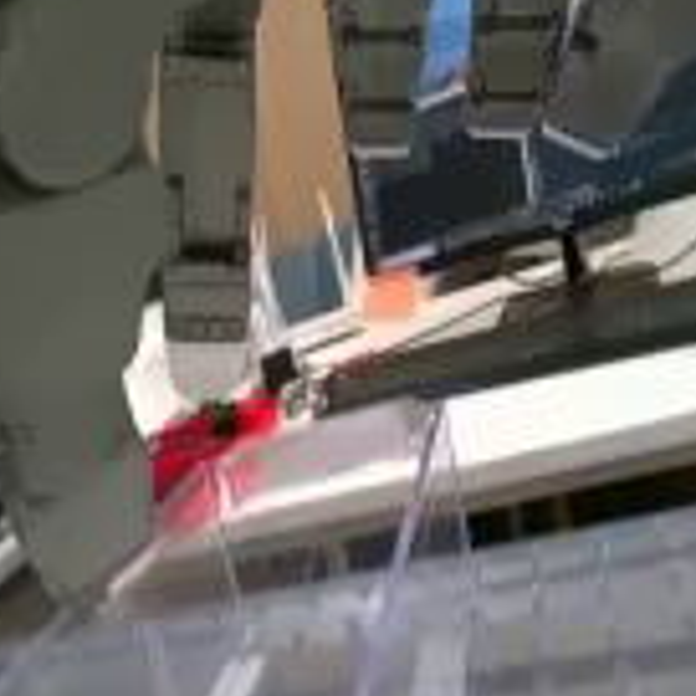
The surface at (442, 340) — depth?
89 cm
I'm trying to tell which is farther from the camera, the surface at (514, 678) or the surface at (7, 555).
the surface at (7, 555)
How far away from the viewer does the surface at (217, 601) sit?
29 cm
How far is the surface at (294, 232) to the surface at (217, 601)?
251 cm
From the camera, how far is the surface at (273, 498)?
29 cm
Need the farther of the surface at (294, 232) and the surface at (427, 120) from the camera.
the surface at (294, 232)
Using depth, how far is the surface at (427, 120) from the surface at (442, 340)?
22 cm
